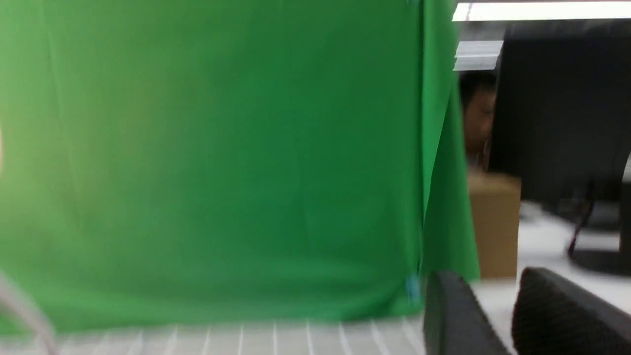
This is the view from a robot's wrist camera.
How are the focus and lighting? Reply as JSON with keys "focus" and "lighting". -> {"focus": "blurry", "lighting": "bright"}
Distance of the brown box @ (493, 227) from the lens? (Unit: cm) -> 75.2
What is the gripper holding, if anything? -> Nothing visible
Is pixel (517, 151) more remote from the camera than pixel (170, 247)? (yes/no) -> yes
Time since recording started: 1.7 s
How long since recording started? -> 1.7 s
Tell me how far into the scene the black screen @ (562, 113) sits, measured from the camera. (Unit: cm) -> 87.1
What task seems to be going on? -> No clear task is visible; the camera just faces a green cloth backdrop.
